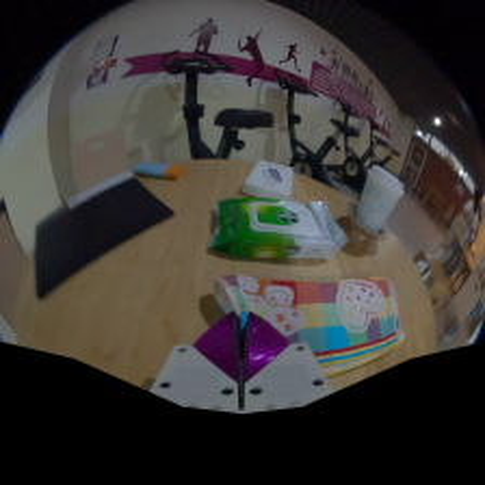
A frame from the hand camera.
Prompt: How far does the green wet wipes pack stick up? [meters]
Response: approx. 0.047 m

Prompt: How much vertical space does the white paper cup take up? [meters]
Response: approx. 0.152 m

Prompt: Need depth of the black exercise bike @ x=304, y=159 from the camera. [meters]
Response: approx. 1.681 m

